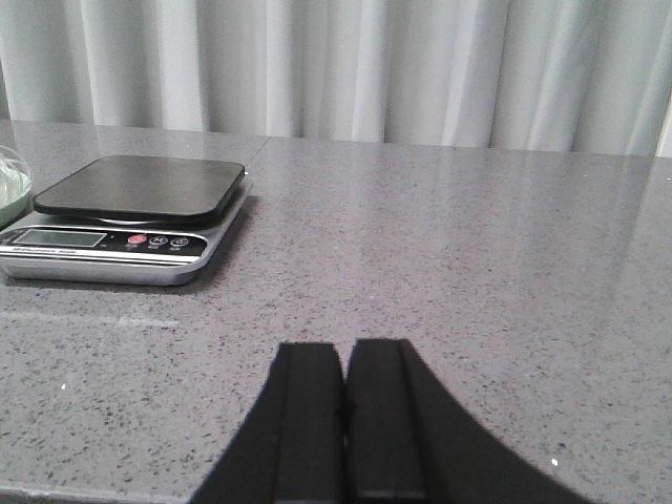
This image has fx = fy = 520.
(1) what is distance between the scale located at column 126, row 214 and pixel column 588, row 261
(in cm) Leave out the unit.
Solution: 35.5
